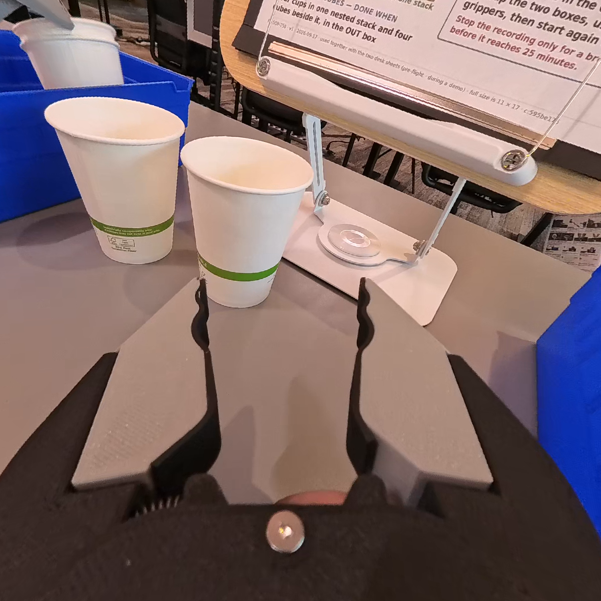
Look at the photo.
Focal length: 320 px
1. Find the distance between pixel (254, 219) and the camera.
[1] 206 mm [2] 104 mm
1
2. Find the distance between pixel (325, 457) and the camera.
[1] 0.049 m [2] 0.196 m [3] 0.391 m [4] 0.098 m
2
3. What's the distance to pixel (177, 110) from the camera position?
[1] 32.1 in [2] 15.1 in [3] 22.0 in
2
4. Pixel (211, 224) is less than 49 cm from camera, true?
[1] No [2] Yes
2
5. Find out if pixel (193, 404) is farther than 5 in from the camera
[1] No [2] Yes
1
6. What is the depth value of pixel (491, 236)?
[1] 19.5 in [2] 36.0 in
1
